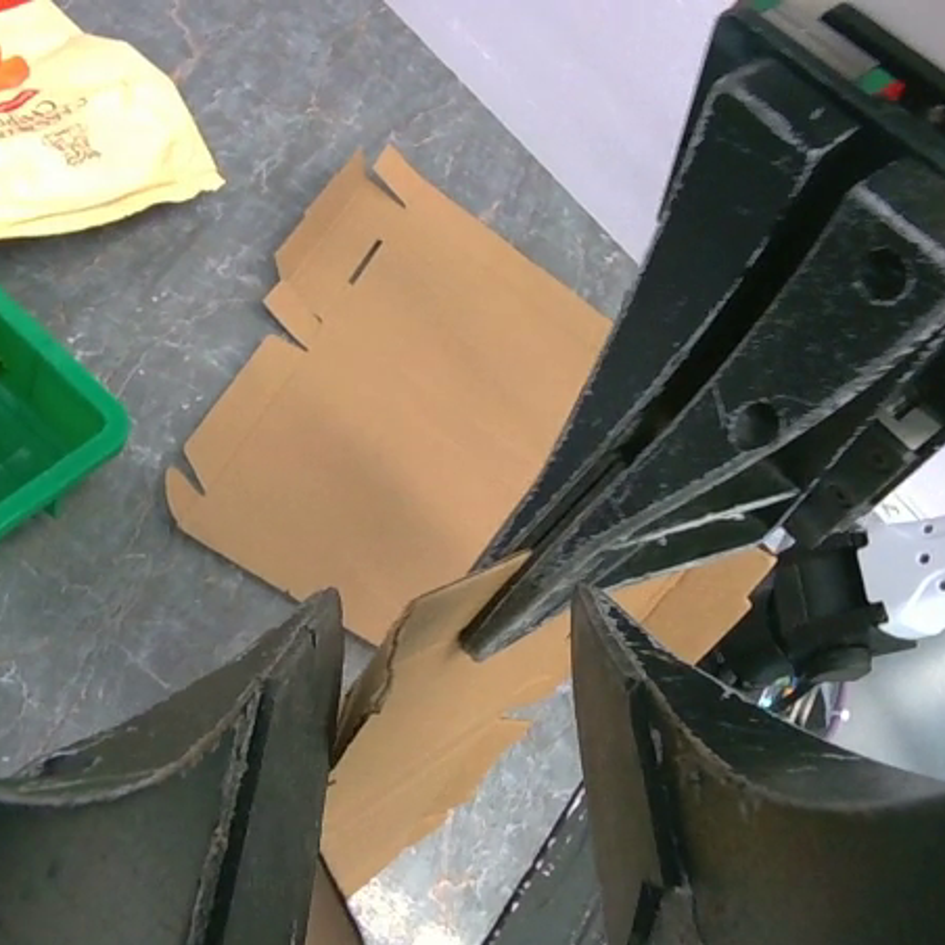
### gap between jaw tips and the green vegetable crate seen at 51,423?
Approximately 377mm.

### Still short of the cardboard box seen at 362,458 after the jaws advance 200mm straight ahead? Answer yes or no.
yes

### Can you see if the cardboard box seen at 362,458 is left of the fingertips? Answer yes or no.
yes

